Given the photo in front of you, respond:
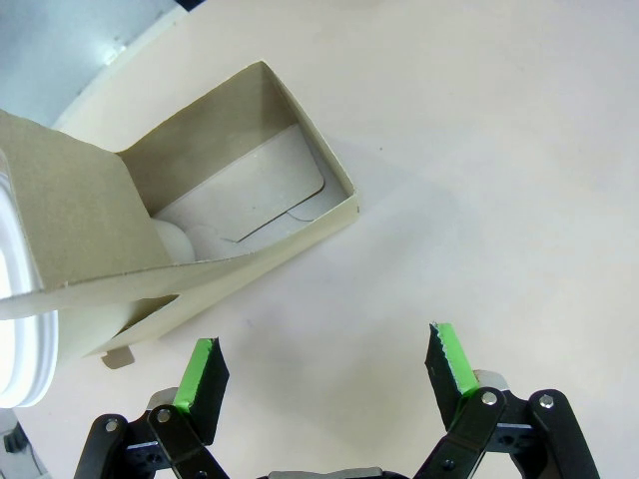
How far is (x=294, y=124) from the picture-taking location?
0.25 metres

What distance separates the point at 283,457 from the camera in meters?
0.23

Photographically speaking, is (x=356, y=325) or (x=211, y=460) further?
(x=356, y=325)

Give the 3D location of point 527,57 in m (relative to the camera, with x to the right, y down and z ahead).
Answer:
(0.167, -0.151, 0.229)

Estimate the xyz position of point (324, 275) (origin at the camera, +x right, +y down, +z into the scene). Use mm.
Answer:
(4, 21, 240)

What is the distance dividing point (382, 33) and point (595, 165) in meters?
0.20

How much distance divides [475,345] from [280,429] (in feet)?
0.49

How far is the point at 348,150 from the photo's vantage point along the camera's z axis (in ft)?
0.80

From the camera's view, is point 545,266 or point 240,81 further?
point 545,266

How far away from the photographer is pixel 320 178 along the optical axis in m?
0.24

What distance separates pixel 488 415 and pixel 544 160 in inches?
8.50

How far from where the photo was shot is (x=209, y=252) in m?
0.25

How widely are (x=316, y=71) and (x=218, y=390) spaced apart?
0.749ft

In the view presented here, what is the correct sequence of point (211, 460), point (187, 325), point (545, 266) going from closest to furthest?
1. point (211, 460)
2. point (545, 266)
3. point (187, 325)

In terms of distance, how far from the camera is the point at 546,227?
0.724 ft

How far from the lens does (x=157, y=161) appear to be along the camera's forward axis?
21.5cm

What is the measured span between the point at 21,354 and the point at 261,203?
0.609 ft

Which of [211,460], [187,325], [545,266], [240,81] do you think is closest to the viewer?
[211,460]

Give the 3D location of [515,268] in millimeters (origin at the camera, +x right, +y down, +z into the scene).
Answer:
(134, 17, 222)

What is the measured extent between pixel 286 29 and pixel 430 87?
0.413 ft

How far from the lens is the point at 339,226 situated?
229 millimetres

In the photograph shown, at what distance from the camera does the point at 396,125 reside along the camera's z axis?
241 millimetres

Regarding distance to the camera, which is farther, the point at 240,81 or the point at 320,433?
the point at 320,433
